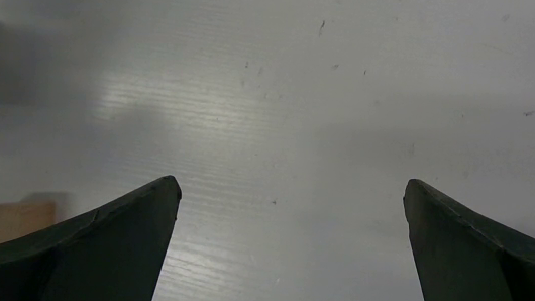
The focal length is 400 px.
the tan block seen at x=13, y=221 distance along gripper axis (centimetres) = 4
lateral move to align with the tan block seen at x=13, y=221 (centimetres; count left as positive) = 18
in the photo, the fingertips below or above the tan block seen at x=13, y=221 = above
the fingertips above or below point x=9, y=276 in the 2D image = above
